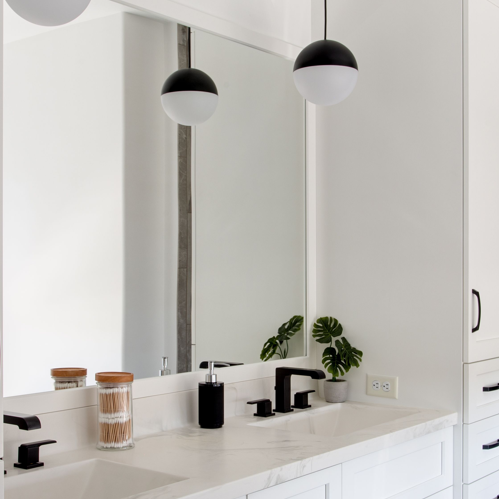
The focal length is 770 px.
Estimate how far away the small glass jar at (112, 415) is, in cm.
195.9
